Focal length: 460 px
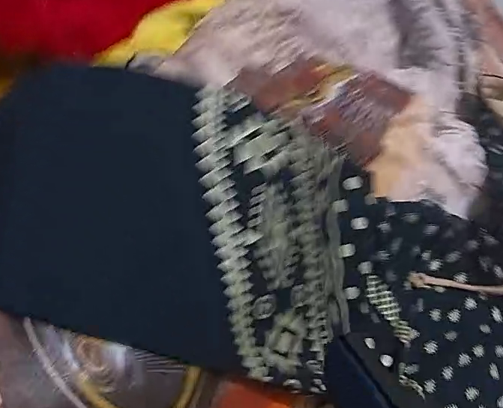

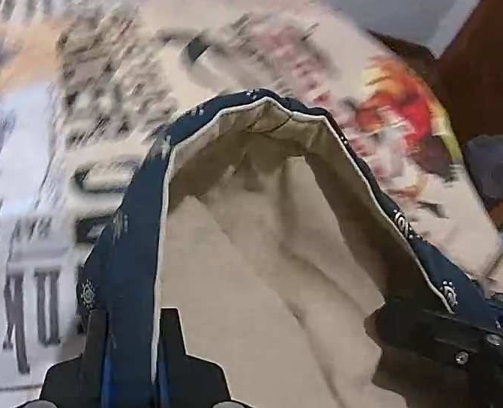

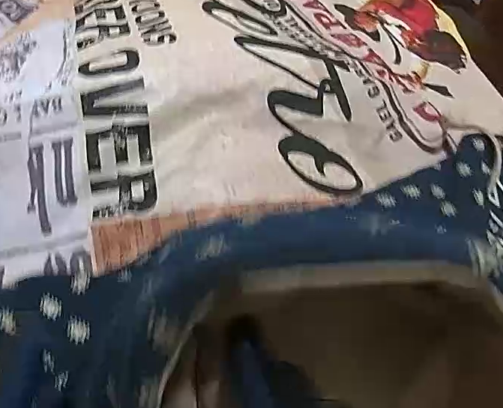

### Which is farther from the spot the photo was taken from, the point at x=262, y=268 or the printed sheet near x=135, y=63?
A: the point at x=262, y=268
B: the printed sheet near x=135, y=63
B

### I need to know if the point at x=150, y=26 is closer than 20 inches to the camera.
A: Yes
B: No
A

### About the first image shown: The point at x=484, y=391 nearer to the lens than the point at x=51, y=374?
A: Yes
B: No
B

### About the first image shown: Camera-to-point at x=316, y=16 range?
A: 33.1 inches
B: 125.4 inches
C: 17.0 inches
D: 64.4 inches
C

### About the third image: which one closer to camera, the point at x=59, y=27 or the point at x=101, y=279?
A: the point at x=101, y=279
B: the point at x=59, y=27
A

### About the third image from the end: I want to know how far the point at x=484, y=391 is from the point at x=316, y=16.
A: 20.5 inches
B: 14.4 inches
B

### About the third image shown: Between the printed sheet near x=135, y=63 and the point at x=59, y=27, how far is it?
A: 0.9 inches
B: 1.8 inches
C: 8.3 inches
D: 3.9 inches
D

